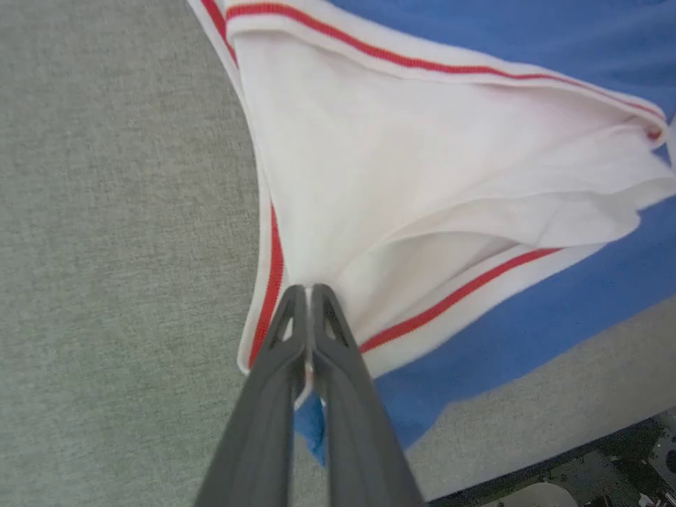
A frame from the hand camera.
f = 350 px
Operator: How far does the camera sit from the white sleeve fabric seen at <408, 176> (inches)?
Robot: 4.9 inches
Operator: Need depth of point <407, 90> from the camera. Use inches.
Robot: 5.1 inches
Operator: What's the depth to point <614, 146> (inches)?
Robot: 5.6 inches
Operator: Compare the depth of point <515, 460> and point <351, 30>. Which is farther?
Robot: point <515, 460>
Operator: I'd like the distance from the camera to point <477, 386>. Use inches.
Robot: 5.2 inches
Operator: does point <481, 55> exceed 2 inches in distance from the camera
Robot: yes
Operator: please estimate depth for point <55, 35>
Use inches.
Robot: 4.7 inches
